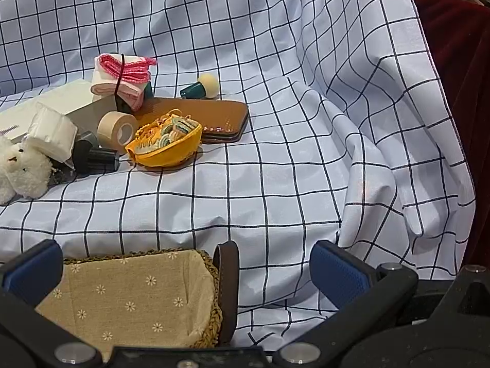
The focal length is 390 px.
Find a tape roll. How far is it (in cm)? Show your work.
Location: (117, 128)
Opposite edges: (107, 147), (124, 113)
Span in the image = √((124 - 107)² + (147 - 113)²) = 38 px
Physical span ≈ 4.4 cm
Distance from the camera = focal length · physical span / span in the image = 390 · 4.4 / 38 = 45.2 cm
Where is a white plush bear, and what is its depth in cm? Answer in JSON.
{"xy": [3, 173], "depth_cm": 37.6}
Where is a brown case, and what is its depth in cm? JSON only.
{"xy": [216, 117], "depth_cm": 47.3}
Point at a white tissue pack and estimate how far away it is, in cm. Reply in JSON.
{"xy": [52, 132], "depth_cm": 39.6}
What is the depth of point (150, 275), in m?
0.34
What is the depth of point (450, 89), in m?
0.29
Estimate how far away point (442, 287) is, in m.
0.07
